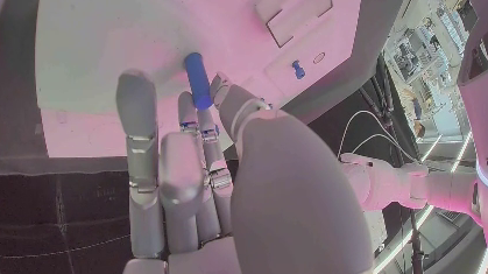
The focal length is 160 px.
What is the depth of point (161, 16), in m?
0.088
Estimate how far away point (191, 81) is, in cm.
11.9
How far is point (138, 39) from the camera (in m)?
0.089
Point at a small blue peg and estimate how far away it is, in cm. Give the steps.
Pixel: (198, 79)
Edge pixels: (191, 53), (205, 109)
Span in pixels = √((205 - 191)² + (109 - 53)²) = 58 px
Actual span ≈ 4.3 cm
Distance = focal length × actual span / span in pixels = 160 × 4.3 / 58 = 11.9 cm
